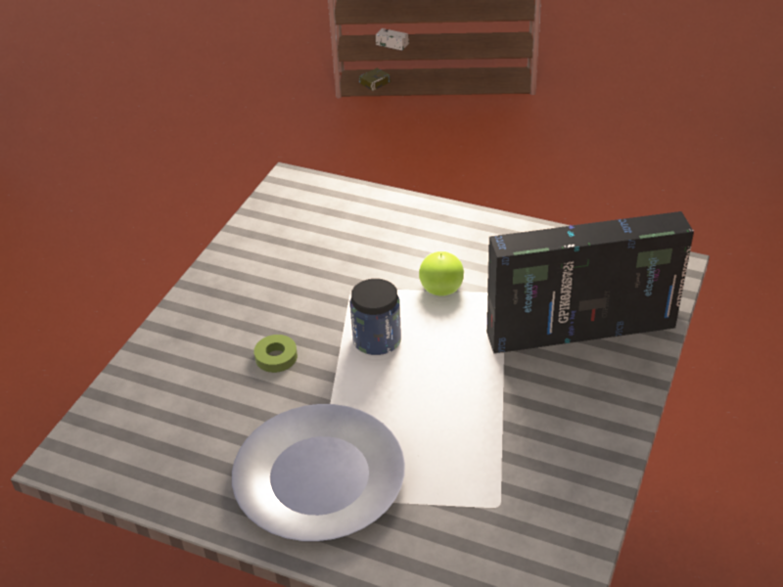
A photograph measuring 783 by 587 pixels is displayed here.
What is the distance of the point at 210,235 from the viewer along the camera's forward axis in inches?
125.16

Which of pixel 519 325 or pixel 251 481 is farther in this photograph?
pixel 519 325

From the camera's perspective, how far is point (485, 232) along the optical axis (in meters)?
2.00

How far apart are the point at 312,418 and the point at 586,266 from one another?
487mm

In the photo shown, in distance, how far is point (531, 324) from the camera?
173.1 cm

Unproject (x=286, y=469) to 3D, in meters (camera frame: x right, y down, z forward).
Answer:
(-0.157, 0.262, 1.594)

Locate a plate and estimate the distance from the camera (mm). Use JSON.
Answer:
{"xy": [318, 472], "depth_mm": 1588}

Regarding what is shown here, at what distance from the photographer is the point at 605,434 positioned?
162.5 cm

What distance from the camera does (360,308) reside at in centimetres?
170.7

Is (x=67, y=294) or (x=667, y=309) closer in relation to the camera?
(x=667, y=309)

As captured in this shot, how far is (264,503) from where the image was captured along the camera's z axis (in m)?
1.54

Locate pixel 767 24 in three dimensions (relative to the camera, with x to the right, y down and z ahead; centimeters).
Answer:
(140.7, -100.5, 399.8)

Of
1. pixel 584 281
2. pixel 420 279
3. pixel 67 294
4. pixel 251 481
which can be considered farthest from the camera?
pixel 67 294

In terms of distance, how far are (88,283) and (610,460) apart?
189.1 cm

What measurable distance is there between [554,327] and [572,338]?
0.05 m

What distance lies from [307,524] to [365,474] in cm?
12.2

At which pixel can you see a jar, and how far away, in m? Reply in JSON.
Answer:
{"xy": [375, 316], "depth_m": 1.709}

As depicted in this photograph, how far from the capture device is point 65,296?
2996mm

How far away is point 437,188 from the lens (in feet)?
10.86
